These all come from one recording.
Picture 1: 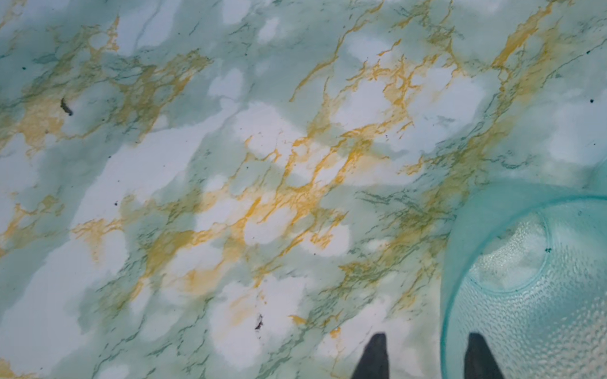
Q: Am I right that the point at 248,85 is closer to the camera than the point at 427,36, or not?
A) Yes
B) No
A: B
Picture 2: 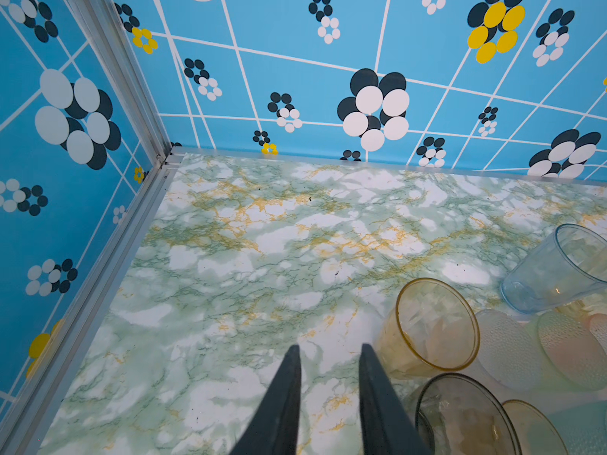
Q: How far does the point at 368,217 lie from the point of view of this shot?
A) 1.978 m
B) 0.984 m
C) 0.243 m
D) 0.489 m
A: D
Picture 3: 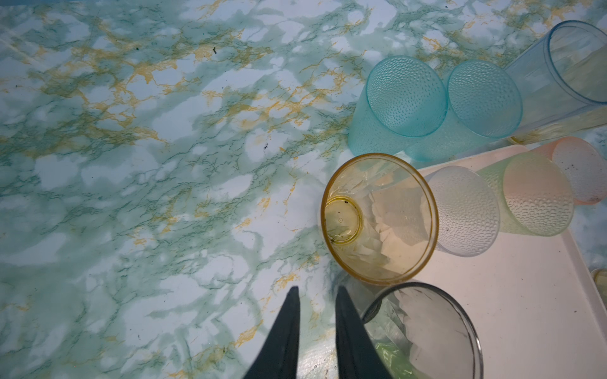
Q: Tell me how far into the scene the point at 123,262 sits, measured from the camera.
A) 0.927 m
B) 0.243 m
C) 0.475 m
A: B
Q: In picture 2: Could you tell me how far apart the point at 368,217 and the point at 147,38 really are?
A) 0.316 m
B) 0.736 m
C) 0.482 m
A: C
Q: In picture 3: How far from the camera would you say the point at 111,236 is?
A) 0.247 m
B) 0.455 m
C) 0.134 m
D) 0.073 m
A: A
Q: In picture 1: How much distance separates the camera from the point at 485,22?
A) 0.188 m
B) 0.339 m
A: A
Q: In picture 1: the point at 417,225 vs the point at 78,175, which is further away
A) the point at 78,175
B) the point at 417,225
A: A
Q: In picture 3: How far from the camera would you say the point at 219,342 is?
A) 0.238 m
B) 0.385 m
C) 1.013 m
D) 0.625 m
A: A
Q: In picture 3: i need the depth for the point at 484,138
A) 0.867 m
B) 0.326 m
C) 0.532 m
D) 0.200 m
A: D
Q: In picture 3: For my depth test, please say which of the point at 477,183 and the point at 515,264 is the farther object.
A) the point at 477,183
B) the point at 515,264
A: B
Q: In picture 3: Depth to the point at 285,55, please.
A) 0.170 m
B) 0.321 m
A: B
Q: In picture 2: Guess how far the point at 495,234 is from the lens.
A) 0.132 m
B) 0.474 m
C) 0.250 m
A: B
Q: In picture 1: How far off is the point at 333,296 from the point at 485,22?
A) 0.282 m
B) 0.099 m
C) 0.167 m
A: C
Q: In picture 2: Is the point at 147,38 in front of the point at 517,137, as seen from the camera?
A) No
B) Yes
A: B
